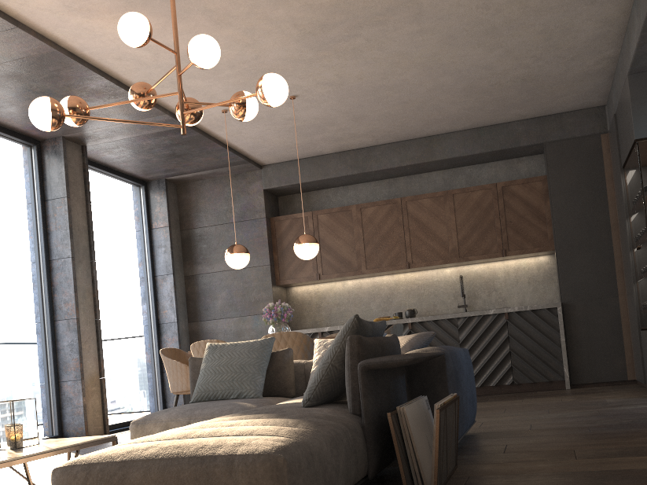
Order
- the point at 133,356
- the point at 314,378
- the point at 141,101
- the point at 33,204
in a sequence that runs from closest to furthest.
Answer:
the point at 314,378, the point at 141,101, the point at 33,204, the point at 133,356

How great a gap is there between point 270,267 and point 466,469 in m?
5.70

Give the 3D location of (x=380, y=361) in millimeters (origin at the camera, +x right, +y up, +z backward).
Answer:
(239, -495, -2860)

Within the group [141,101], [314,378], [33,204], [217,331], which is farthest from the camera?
[217,331]

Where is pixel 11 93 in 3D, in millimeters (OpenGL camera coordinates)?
(-2571, 1208, -6028)

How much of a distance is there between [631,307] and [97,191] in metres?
5.92

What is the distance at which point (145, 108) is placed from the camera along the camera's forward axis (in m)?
4.94

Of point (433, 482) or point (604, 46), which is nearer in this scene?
point (433, 482)

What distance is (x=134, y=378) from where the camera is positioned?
809 centimetres

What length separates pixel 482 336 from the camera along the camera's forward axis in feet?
25.3

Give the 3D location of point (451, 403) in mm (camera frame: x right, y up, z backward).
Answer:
(578, -725, -3055)

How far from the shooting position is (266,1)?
16.4 feet

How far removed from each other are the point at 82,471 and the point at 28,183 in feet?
17.5

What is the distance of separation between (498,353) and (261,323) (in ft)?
9.57

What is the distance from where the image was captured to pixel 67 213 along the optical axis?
699cm

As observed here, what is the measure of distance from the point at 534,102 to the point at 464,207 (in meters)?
1.41

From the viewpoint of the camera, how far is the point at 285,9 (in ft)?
16.8

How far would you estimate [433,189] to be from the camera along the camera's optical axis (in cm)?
867

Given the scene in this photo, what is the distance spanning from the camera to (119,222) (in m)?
8.32

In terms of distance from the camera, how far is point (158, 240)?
29.0 ft

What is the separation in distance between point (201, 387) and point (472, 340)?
4016mm

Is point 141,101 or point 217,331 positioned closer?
point 141,101
